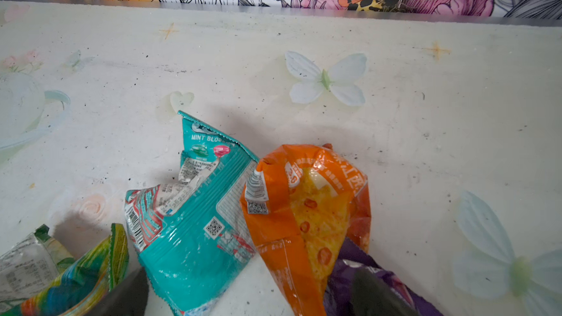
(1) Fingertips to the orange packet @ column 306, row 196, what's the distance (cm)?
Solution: 8.4 centimeters.
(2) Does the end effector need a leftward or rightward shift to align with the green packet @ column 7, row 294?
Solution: Left.
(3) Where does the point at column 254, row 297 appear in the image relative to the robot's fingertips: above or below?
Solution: Below.
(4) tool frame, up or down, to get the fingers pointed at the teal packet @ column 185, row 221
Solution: Down.
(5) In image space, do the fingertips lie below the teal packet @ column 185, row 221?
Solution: Yes.
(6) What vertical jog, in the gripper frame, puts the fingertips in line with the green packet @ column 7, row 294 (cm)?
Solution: Down 6.4 centimeters.
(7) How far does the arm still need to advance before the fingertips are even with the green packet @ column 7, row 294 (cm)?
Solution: 3.7 centimeters.
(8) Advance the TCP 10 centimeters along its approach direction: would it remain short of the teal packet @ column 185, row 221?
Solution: No.
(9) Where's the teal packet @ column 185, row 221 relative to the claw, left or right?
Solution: Left.
